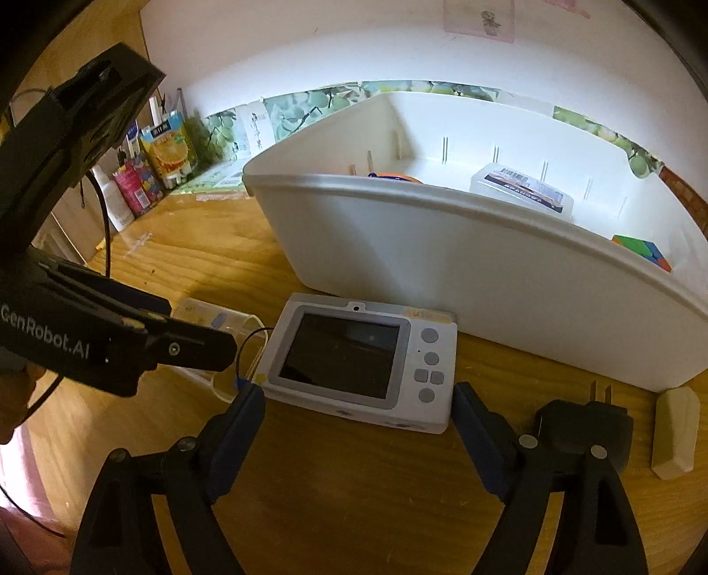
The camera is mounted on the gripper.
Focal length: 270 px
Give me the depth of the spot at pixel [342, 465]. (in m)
0.113 meters
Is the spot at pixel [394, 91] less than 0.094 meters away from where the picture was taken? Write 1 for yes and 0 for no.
0
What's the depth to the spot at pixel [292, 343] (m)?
0.127 meters
